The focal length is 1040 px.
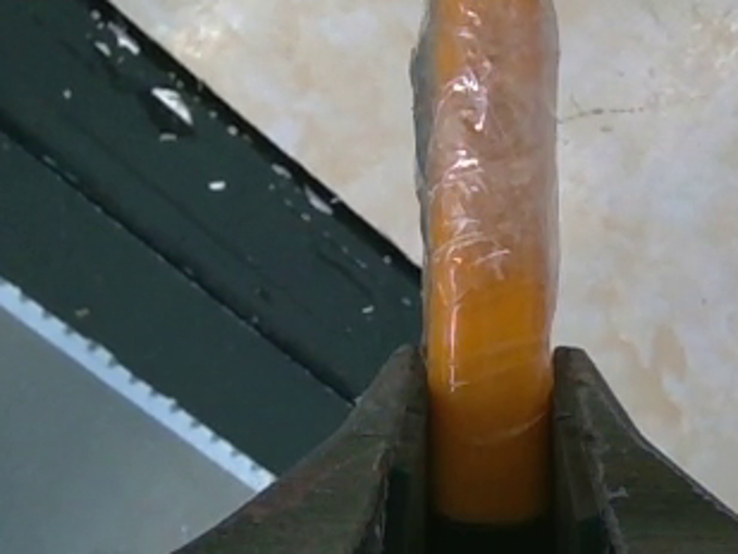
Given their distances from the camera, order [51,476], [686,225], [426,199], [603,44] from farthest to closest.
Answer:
[51,476] → [686,225] → [603,44] → [426,199]

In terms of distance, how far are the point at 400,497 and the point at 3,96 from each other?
35.8 centimetres

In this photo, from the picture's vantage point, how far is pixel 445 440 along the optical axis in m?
0.119

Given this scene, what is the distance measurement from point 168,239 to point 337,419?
0.104 metres

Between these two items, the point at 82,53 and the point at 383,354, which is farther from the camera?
the point at 383,354

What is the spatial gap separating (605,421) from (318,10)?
29.8 centimetres

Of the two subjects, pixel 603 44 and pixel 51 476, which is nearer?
pixel 603 44

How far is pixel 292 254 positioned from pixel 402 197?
5.2 cm

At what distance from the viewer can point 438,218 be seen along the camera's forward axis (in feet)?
0.403

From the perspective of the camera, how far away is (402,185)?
1.336ft

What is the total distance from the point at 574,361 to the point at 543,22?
0.043 m

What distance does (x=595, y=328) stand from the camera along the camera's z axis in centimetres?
42.4

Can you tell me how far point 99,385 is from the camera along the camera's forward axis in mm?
464

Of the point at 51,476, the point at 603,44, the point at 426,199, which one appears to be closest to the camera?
the point at 426,199

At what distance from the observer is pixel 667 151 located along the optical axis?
0.384 m

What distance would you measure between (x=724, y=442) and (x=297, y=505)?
390mm

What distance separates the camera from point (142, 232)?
1.409ft

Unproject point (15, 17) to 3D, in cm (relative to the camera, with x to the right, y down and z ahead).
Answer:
(-12.8, -9.6, 39.8)

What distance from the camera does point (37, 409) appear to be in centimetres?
47.4

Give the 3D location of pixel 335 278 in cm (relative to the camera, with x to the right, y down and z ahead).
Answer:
(-1.2, 0.0, 42.9)

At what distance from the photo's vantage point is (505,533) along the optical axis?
0.385 ft

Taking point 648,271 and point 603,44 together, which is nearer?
point 603,44

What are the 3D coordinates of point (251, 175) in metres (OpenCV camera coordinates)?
(-0.044, -0.040, 0.413)
